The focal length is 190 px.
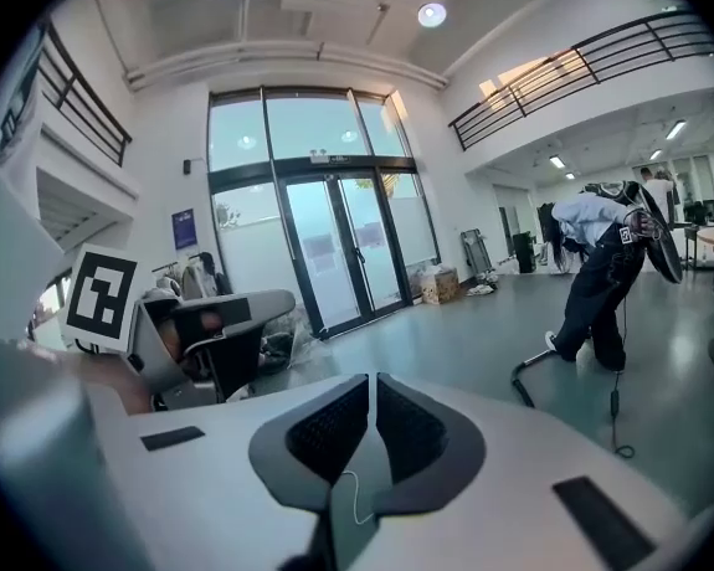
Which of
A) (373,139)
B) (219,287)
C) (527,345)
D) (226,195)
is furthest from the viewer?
(373,139)

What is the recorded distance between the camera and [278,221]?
256.0cm

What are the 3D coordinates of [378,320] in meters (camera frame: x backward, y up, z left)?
(-3.005, -0.576, -0.339)

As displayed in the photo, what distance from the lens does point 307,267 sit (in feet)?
8.853

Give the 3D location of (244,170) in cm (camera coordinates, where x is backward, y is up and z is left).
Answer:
(-228.6, 166.2, 167.5)

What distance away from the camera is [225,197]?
226.6 cm

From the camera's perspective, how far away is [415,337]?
6.903 feet

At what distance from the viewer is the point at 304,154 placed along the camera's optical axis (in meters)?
2.605

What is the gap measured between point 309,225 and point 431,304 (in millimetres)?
2336

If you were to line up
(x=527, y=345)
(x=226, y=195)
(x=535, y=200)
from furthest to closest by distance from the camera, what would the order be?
(x=535, y=200) → (x=226, y=195) → (x=527, y=345)

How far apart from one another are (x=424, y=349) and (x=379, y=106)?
4751mm

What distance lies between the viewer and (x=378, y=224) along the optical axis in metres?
3.072

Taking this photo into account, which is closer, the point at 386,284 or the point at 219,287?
the point at 219,287

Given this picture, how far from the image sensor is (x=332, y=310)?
2.860 meters

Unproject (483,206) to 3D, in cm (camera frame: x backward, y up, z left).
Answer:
(-365.0, 184.4, -293.9)

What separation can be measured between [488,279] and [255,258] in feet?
12.946

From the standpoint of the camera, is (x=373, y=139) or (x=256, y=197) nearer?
(x=256, y=197)

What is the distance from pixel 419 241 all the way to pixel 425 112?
2952 mm

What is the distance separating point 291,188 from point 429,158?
261.8 centimetres

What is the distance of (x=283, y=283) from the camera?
8.600 feet

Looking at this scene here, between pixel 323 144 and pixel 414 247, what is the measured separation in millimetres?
2417

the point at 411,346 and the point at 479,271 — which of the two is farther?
the point at 479,271

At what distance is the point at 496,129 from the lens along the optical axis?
2.448 metres
